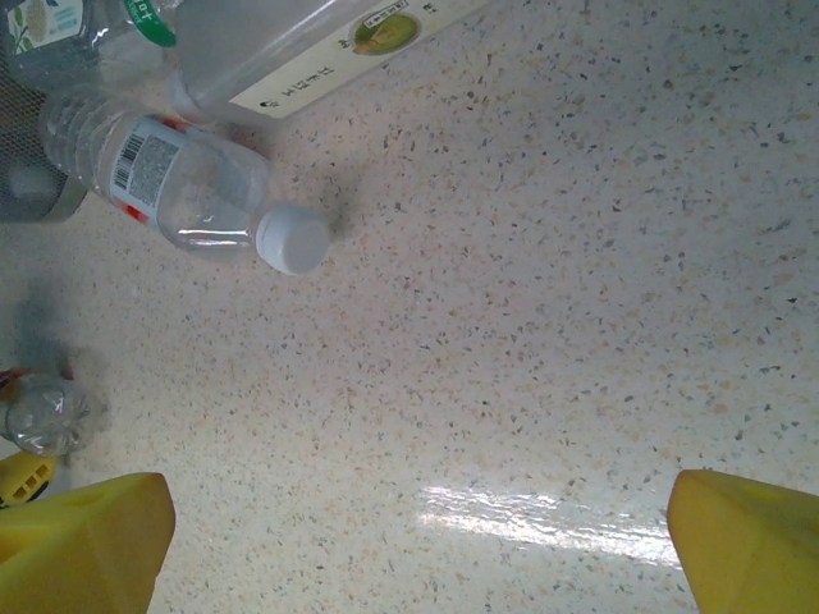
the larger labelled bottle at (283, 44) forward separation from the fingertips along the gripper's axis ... 0.16 meters.
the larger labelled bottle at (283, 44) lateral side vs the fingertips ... Left.
